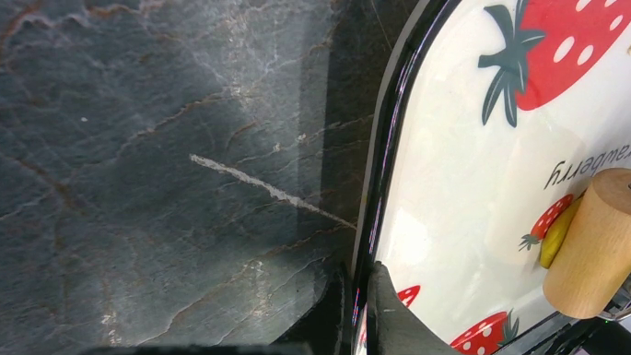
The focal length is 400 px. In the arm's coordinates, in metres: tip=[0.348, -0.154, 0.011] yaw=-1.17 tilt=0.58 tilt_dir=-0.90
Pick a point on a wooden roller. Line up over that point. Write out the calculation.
Wooden roller: pixel (622, 216)
Where the gripper would land: (352, 261)
Gap right in the picture ~ 0.140 m
Gap up in the picture ~ -0.019 m (measured parallel to the ground, though from here the point appears above the landing spot)
Picture right, in the arm's axes = (cos(yaw), sin(yaw)) = (cos(-1.17), sin(-1.17)) = (0.390, -0.921)
Picture up, in the arm's axes = (-sin(yaw), cos(yaw)) = (0.921, 0.390)
Move = gap right * picture right + gap up * picture up = 0.140 * (0.390, -0.921) + (-0.019) * (0.921, 0.390) = (0.037, -0.136) m
New position = tip + move = (0.348, -0.154) + (0.037, -0.136) = (0.385, -0.290) m
Length of the move = sqrt(0.037**2 + (-0.136)**2) = 0.141 m
Already lined up (within 0.02 m)? 0.141 >= 0.02, so no
